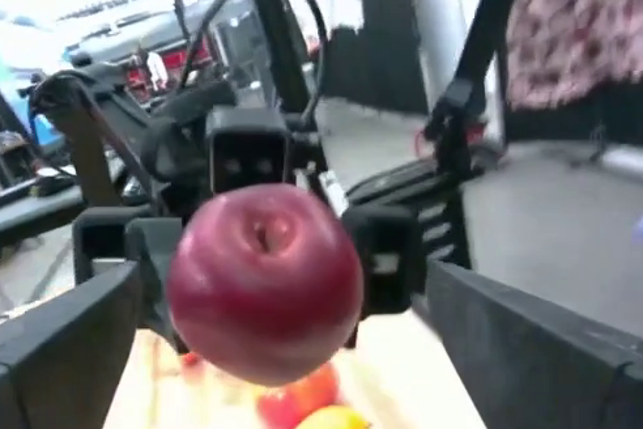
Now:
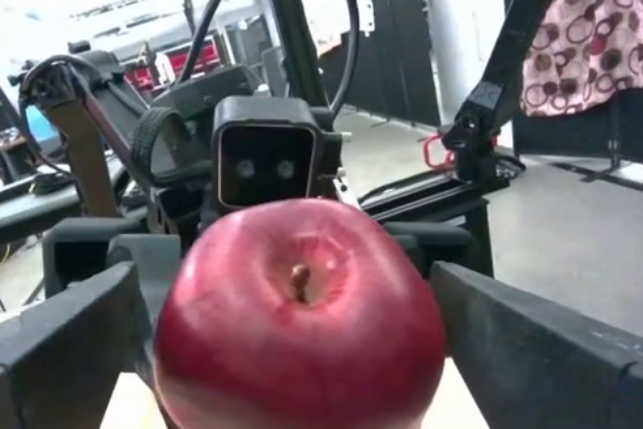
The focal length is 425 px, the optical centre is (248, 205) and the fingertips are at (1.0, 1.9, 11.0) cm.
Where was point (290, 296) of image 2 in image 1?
[258, 248]
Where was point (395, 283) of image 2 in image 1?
[327, 236]
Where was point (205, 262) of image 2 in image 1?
[198, 235]
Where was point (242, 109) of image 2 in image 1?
[228, 118]
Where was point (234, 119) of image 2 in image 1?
[222, 127]
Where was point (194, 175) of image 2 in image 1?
[190, 173]
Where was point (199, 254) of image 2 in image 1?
[195, 226]
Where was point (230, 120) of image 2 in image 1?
[219, 128]
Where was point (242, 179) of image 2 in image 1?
[230, 175]
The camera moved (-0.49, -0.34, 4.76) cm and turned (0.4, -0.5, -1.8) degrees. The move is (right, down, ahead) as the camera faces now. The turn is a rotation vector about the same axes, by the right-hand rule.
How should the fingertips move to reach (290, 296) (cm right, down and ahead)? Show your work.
Match in image 1: (258, 248)
Lens distortion: small
Corrected for the turn = (258, 248) rotated by (-0.4, 0.5, 1.8) degrees = (260, 251)
Disparity in y = 251 - 296 = -45 px
Pixels from centre = 251 - 205 = 46 px
Depth = (focal length * move down - pixels from centre * move ahead) / disparity = (425 * (-0.34) - 46 * 4.76) / (-45) = (-144.5 - 218.96) / (-45) = -363.46 / (-45) = 8.1 cm
Right of the camera = (x - centre x) * depth / focal length = (290 - 248) * 8.1 / 425 = 0.8 cm
Down from the camera = (y - centre y) * depth / focal length = (296 - 205) * 8.1 / 425 = 1.7 cm
Offset = (right, down, depth) - fingertips = (0.8, 1.7, 8.1) - (1.0, 1.9, 11.0) = (-0.2, -0.2, -2.9) cm
Between the fingers? maybe
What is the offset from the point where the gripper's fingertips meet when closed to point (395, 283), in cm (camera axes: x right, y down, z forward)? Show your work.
Match in image 1: (327, 236)
Lens distortion: small
Corrected for the turn = (327, 236) rotated by (-0.4, 0.5, 1.8) degrees = (330, 242)
Disparity in x = 330 - 395 = -65 px
Pixels from centre = 330 - 248 = 82 px
Depth = (focal length * move right - pixels from centre * move ahead) / disparity = (425 * (-0.49) - 82 * 4.76) / (-65) = (-208.25 - 390.32) / (-65) = -598.57 / (-65) = 9.2 cm
Right of the camera = (x - centre x) * depth / focal length = (395 - 248) * 9.2 / 425 = 3.2 cm
Down from the camera = (y - centre y) * depth / focal length = (283 - 205) * 9.2 / 425 = 1.7 cm
Offset = (right, down, depth) - fingertips = (3.2, 1.7, 9.2) - (1.0, 1.9, 11.0) = (2.2, -0.2, -1.8) cm
Between the fingers? maybe
